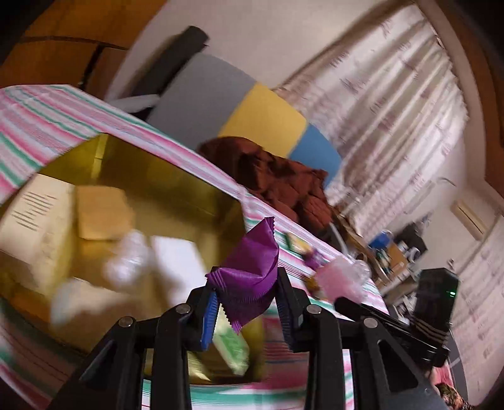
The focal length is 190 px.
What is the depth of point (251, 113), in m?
0.900
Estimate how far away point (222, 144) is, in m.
0.614
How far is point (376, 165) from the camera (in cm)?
120.5
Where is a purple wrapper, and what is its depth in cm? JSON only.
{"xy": [244, 281], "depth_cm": 9.7}
